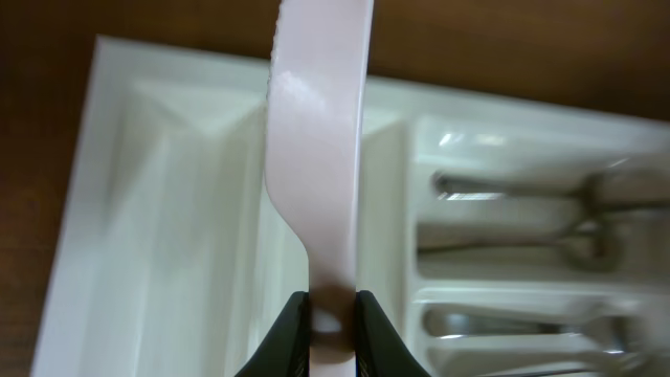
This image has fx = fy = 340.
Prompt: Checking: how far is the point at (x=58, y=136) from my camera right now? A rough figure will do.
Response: 210 millimetres

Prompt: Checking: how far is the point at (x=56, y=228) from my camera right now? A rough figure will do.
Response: 201 millimetres

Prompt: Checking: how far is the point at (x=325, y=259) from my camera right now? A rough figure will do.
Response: 87 millimetres

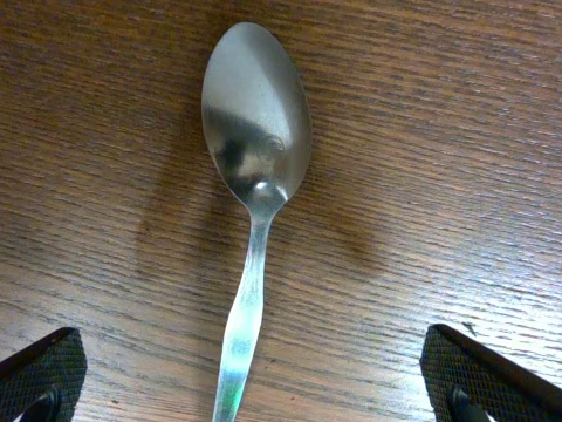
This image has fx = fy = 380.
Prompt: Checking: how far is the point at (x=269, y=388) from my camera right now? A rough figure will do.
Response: 125 millimetres

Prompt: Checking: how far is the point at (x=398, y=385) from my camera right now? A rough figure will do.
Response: 125 millimetres

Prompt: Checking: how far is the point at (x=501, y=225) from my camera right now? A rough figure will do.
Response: 108 millimetres

